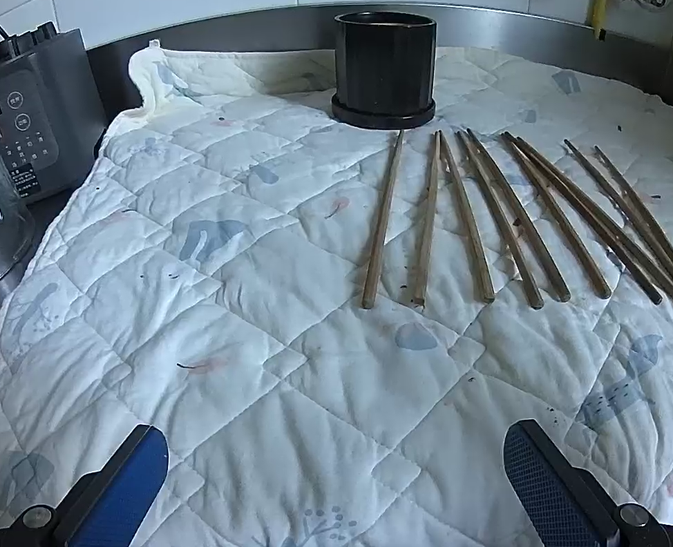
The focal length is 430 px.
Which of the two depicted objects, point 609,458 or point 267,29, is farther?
point 267,29

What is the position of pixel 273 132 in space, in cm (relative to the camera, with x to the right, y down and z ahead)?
(-6.3, -14.3, 41.0)

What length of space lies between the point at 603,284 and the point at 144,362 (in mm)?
275

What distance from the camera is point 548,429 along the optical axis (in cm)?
17.2

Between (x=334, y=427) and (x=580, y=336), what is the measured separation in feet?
0.478

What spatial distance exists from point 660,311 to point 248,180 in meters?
0.324

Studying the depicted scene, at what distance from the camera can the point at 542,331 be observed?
21.3cm

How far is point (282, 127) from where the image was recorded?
0.418 m

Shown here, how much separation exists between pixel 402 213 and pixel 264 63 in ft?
1.041

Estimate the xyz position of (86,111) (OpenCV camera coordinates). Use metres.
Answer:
(-0.276, -0.185, 0.389)

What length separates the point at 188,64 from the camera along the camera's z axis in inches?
18.34

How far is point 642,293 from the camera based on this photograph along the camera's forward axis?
231mm

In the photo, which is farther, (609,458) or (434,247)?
(434,247)

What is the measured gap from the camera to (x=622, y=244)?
0.874 feet

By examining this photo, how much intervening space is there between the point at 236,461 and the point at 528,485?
0.124 meters

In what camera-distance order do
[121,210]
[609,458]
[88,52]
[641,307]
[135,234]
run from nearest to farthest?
1. [609,458]
2. [641,307]
3. [135,234]
4. [121,210]
5. [88,52]

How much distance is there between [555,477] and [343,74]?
0.409 metres

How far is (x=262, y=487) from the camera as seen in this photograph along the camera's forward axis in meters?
0.160

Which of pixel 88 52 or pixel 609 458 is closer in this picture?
pixel 609 458

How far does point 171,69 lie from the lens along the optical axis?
18.27 inches

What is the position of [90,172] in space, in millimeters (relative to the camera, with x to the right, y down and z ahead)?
(-260, -112, 389)

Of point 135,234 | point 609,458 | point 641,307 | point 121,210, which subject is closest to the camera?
point 609,458

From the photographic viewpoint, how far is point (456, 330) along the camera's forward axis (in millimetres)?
218
